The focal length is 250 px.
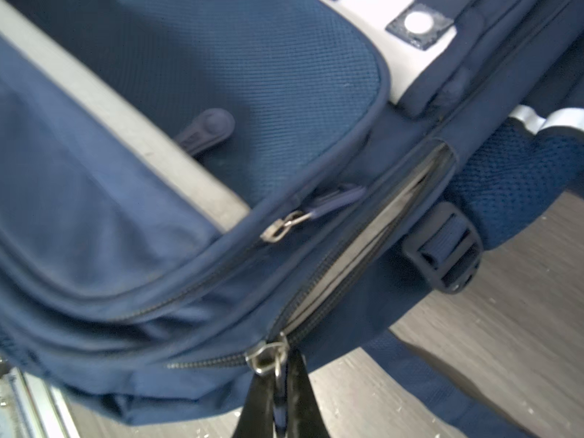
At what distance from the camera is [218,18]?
105 millimetres

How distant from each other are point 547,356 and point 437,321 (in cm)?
6.2

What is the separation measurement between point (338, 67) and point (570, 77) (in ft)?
0.470

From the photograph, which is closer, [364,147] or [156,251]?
[156,251]

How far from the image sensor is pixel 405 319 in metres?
0.189

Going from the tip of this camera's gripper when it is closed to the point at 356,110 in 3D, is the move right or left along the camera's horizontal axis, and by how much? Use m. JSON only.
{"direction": "right", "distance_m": 0.028}

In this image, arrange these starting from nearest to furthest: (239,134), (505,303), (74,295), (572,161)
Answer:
(74,295) < (239,134) < (572,161) < (505,303)

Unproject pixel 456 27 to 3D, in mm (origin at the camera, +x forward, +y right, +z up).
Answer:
(114, 74, 81)

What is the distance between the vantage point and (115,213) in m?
0.070

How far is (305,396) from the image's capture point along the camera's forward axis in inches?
2.59

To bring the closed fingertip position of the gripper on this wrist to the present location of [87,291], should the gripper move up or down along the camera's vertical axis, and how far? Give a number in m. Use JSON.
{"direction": "up", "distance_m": 0.033}

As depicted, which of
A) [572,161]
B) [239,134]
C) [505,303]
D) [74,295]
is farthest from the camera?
[505,303]

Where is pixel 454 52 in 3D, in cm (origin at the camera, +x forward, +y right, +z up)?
(11.1, 7.2, 6.9)

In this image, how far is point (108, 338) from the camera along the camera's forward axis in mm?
66

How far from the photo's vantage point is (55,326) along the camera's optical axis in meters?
0.066

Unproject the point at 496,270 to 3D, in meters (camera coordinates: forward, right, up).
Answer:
(0.178, 0.143, -0.034)

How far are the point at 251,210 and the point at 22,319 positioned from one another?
0.070 metres

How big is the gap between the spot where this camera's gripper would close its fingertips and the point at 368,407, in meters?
0.138

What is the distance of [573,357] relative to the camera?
159 millimetres

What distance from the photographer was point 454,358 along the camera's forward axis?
6.94 inches

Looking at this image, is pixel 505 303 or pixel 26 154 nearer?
pixel 26 154

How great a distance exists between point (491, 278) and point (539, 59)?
12.6 cm

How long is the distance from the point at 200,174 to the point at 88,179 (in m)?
0.038

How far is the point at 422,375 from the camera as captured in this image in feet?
0.586

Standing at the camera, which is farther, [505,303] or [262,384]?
[505,303]

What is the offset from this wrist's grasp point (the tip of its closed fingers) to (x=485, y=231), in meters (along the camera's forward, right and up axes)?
(0.033, 0.101, 0.045)
